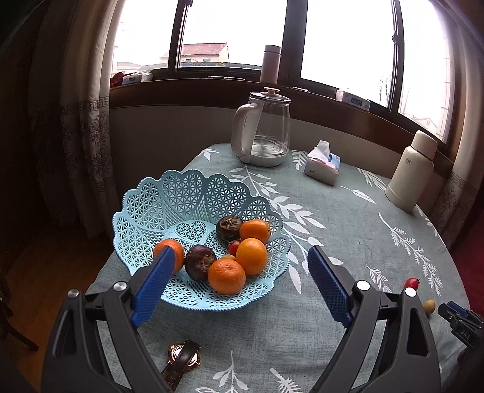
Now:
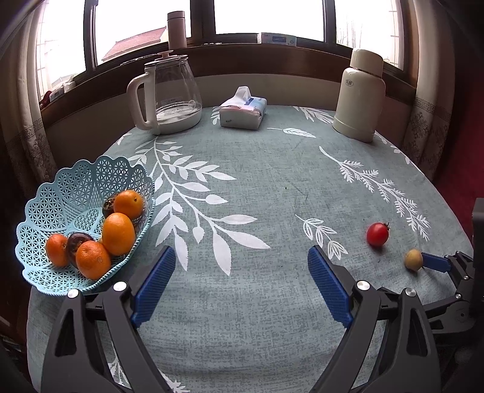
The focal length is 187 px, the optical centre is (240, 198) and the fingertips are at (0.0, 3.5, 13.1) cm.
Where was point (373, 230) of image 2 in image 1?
[409, 282]
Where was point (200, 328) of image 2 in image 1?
[313, 335]
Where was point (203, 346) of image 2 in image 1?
[315, 348]
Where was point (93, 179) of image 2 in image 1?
[202, 192]
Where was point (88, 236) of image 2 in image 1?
[212, 251]
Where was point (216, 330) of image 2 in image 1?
[324, 336]
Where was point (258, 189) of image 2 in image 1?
[342, 240]
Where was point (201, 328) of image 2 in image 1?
[315, 335]
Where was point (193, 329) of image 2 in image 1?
[309, 336]
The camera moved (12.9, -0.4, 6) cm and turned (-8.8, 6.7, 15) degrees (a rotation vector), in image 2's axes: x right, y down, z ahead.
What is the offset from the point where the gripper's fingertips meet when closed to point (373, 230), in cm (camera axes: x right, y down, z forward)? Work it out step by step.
Same point in image 1: (409, 282)
Lens distortion: too large to triangulate
Depth ≈ 17.7 cm
Right of the camera ≈ 15.7 cm
Down from the camera ≈ 3.8 cm
Offset = (right, down, depth) - fingertips = (15.7, 3.8, 17.7) - (0.0, 3.5, 13.1) = (15.7, 0.3, 4.6) cm
Between the fingers? no
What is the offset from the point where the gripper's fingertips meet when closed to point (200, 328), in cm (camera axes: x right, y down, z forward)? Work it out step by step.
Same point in image 1: (313, 335)
Lens distortion: too large to triangulate
Depth ≈ 12.4 cm
Right of the camera ≈ -3.3 cm
Down from the camera ≈ 10.8 cm
Offset = (right, down, depth) - fingertips = (-3.3, 10.8, 12.4) - (0.0, 3.5, 13.1) = (-3.3, 7.3, -0.7) cm
Between the fingers? no
